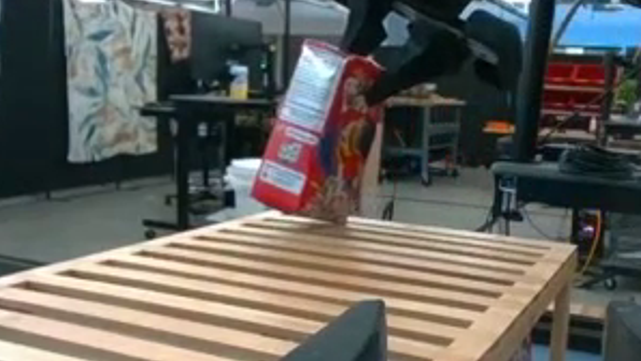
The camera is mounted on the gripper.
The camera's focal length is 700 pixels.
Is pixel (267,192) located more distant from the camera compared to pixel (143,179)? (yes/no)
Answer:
no
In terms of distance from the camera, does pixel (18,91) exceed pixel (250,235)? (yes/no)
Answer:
yes
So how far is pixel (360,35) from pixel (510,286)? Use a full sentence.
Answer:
The real-world distance between pixel (360,35) and pixel (510,286) is approximately 24.5 cm.
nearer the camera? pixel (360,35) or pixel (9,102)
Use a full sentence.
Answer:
Between pixel (9,102) and pixel (360,35), the nearer to the camera turns out to be pixel (360,35).
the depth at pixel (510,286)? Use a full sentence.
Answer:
The estimated depth of pixel (510,286) from the camera is 38.1 cm.
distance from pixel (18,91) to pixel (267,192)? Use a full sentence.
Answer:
Between pixel (18,91) and pixel (267,192), the distance is 463.4 cm.
